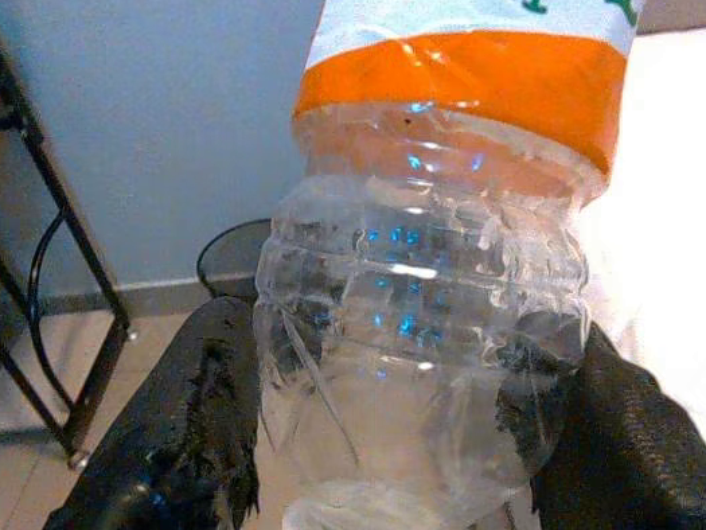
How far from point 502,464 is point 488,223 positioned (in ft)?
0.109

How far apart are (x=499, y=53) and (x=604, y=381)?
0.142 feet

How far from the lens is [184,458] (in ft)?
0.195

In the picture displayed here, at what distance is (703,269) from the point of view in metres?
0.386

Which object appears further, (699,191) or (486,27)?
(699,191)

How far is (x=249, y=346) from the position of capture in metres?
0.081

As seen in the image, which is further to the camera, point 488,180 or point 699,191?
point 699,191

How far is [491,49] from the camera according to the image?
64 mm

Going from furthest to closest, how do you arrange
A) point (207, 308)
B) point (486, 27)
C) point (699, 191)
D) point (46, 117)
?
point (46, 117) > point (699, 191) > point (207, 308) > point (486, 27)

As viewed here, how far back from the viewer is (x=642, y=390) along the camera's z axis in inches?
2.70

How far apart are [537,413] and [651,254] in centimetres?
39.3

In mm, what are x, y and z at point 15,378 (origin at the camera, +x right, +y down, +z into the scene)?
(-551, 185, 870)

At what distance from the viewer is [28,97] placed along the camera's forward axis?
0.987 metres

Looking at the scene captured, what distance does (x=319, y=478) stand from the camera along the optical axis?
81 mm

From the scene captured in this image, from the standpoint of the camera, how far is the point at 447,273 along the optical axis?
67mm

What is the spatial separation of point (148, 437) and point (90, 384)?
3.815 ft

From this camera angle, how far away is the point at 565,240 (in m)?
0.072

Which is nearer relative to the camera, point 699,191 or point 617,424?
point 617,424

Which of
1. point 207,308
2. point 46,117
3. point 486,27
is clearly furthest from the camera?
point 46,117

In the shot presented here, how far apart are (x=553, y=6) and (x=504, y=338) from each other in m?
0.040

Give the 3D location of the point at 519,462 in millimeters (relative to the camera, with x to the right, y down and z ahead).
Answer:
(23, 27, 75)

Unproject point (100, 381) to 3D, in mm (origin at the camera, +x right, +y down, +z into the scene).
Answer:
(-526, 242, 1116)
